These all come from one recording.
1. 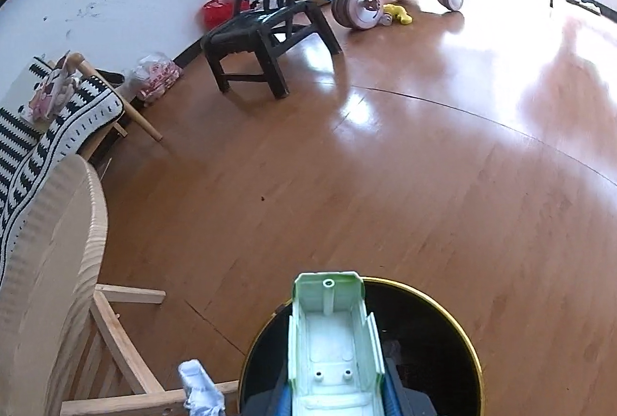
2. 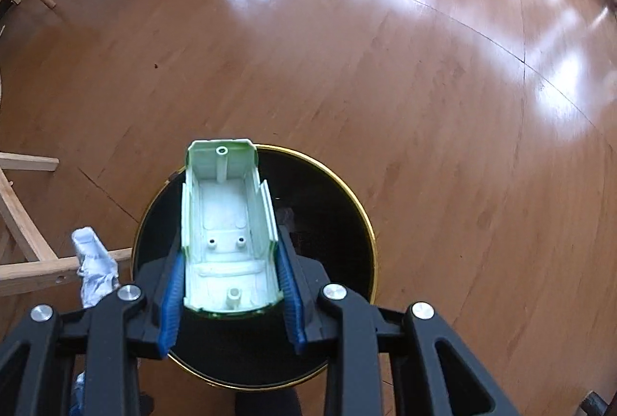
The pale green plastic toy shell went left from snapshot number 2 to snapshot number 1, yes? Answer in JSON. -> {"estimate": "no"}
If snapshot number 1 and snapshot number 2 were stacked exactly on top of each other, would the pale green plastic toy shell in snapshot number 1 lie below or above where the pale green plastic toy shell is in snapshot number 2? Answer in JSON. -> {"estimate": "below"}
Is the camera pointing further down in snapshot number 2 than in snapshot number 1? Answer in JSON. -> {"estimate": "yes"}
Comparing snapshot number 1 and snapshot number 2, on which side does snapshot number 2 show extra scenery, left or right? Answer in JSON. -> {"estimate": "right"}
